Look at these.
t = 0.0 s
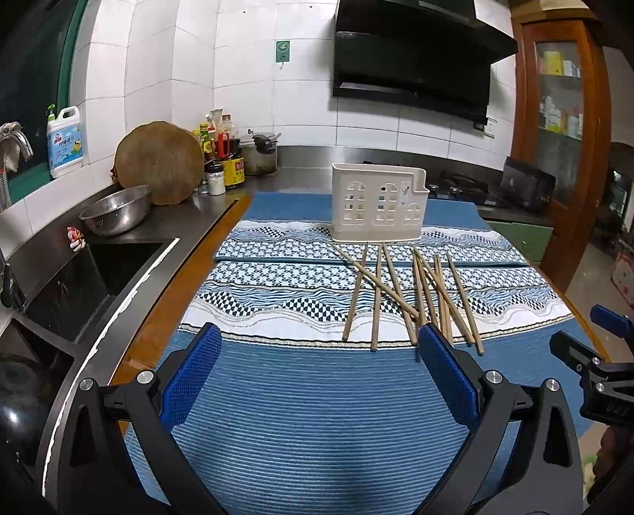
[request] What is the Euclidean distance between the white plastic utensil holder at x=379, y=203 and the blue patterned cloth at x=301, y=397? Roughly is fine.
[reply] 35 centimetres
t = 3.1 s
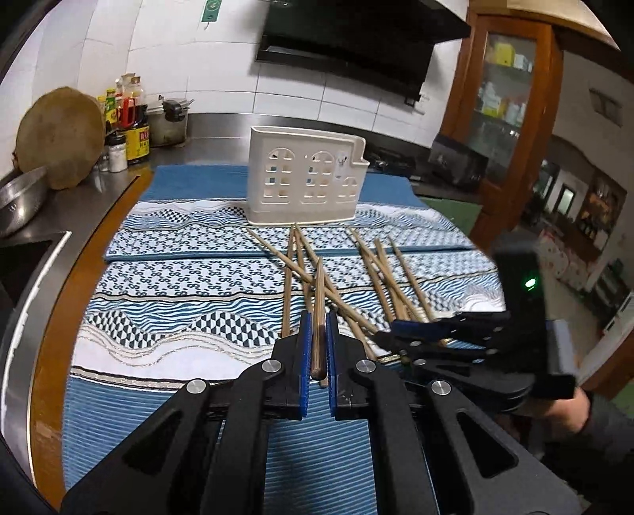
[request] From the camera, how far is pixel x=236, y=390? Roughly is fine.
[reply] 7 centimetres
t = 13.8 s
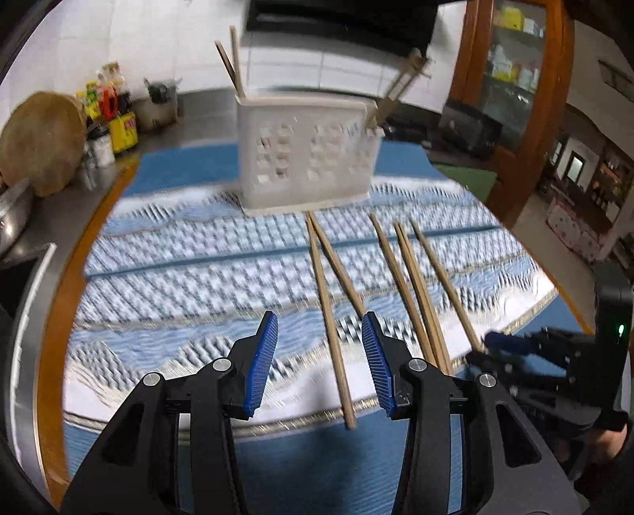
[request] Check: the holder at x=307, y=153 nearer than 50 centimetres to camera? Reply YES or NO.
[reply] YES
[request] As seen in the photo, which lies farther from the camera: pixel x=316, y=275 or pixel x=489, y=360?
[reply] pixel x=316, y=275
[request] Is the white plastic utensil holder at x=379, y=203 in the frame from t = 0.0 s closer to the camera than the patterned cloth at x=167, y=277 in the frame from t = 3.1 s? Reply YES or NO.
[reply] NO
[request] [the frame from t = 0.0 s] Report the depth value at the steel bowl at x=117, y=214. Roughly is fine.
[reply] 50 centimetres
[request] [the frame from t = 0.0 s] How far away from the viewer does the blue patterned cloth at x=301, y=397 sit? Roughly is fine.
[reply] 21 centimetres
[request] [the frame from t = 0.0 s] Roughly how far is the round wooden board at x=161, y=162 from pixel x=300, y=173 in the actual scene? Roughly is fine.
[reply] 63 centimetres
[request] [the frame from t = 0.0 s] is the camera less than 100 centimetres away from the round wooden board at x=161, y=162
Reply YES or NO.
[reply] YES
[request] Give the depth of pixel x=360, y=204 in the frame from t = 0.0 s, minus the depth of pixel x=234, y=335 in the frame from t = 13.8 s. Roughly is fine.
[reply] 25 centimetres
